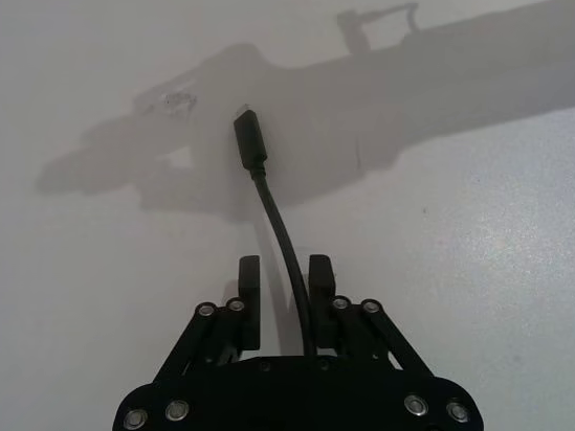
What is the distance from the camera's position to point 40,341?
0.640ft

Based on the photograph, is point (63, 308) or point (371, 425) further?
point (63, 308)

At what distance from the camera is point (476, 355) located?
0.170 meters

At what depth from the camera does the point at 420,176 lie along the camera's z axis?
0.653 ft

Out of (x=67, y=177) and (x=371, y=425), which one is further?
(x=67, y=177)

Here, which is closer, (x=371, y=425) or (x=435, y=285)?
(x=371, y=425)

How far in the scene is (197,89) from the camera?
0.747 feet

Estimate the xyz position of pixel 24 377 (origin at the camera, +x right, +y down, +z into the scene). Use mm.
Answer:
(-128, 79, 192)

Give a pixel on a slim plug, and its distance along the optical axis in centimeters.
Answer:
[250, 140], 19.9 centimeters

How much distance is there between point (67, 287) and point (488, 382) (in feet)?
0.641

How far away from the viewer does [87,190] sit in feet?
0.699

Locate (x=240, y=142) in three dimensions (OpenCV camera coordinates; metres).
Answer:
(-0.023, -0.036, 0.202)

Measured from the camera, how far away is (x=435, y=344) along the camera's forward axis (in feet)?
0.566

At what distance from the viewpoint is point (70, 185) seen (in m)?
0.215

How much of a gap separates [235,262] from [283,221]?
3.0cm

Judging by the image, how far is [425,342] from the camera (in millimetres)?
173

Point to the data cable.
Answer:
(272, 205)

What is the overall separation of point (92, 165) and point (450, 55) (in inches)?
7.76

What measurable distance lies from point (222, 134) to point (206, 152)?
13mm
